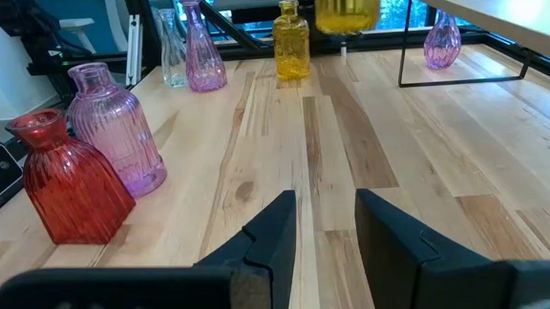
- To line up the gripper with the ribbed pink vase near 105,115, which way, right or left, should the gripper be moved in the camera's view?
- left
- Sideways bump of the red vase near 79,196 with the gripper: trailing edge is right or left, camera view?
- right
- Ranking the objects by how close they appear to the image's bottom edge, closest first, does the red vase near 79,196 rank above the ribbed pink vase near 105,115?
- yes
